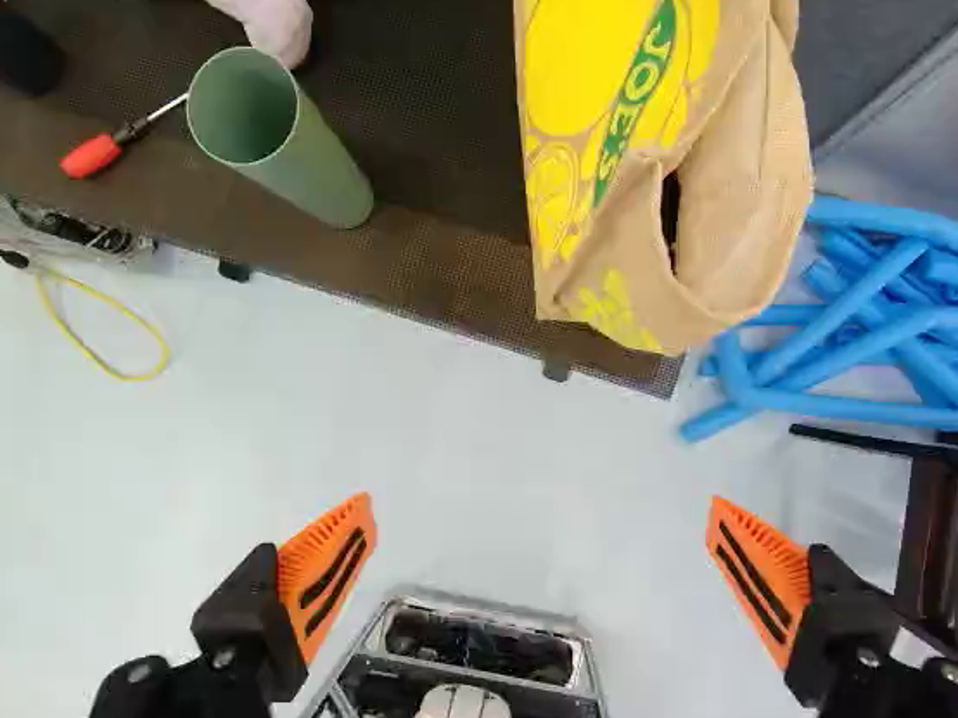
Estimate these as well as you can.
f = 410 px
1. Would a gripper entering from the left border of the photo reach the green cup sooner than one entering from the right border?
Yes.
2. Panning which way, right or left, would carry the green cup out of view before it ever reaches the centre?
Right.
